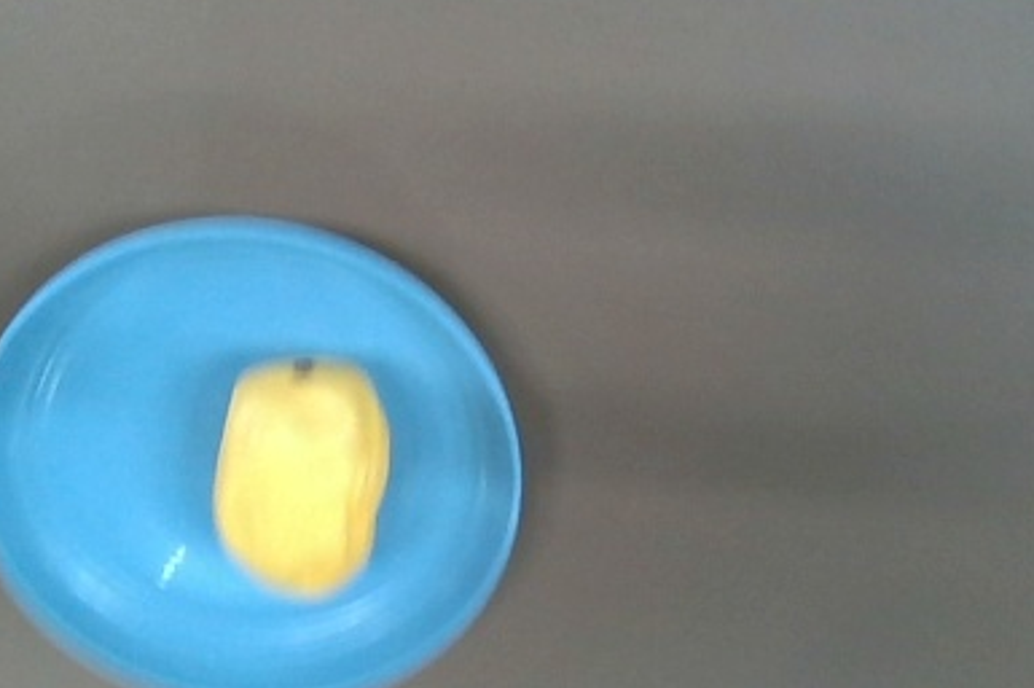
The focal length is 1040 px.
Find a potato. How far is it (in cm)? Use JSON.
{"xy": [299, 471], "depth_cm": 35.1}
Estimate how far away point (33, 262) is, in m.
0.37
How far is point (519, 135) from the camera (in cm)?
35.5
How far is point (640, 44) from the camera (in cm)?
34.3
